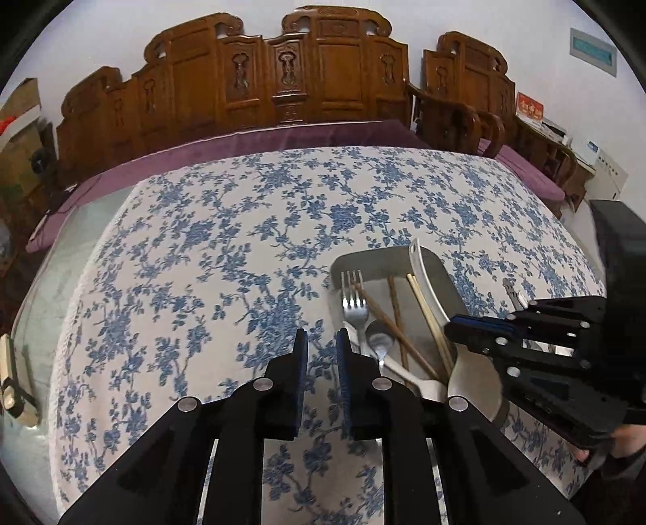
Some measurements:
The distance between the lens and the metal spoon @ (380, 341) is 24.2 centimetres.
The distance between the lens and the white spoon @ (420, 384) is 20.6 centimetres.
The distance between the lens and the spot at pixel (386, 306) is 27.1 centimetres.
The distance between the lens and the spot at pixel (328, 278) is 29.9 centimetres.
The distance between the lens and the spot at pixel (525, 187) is 51.2 centimetres.
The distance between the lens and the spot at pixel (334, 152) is 53.2 centimetres.
